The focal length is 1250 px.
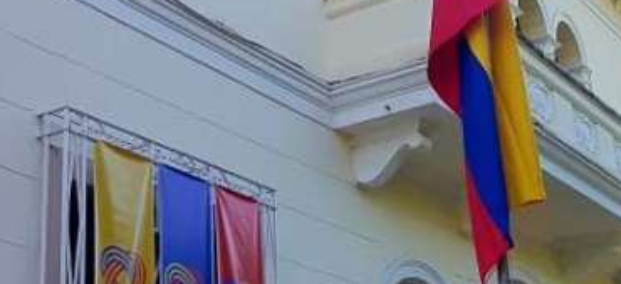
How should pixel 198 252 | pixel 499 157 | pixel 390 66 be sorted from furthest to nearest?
pixel 390 66 → pixel 198 252 → pixel 499 157

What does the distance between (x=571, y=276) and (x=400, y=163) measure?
416cm

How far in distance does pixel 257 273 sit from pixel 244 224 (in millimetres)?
314

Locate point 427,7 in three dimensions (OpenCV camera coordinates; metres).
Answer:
(0.85, -0.98, 9.09)

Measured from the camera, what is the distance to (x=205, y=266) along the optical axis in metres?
7.39

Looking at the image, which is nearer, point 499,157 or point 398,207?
point 499,157

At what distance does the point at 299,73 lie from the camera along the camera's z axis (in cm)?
893

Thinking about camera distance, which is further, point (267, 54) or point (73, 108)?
point (267, 54)

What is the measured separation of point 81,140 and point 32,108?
11.8 inches

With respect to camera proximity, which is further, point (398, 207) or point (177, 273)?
point (398, 207)

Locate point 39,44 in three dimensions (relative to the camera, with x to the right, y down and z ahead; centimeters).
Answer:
(-147, -53, 698)

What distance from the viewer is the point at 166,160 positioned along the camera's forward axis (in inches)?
294

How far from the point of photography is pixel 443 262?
33.5 feet

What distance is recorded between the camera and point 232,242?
25.1 feet

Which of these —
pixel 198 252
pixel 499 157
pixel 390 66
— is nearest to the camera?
pixel 499 157

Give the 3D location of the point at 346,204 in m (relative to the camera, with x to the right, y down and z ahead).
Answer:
(0.26, 0.45, 9.13)

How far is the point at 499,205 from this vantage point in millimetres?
6122

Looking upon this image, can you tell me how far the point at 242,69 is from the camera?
332 inches

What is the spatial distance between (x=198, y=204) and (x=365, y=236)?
204cm

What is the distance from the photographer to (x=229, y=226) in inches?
302

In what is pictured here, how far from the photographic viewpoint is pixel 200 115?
26.1ft

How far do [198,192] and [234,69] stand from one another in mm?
1144

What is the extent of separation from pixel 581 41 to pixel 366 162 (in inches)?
240
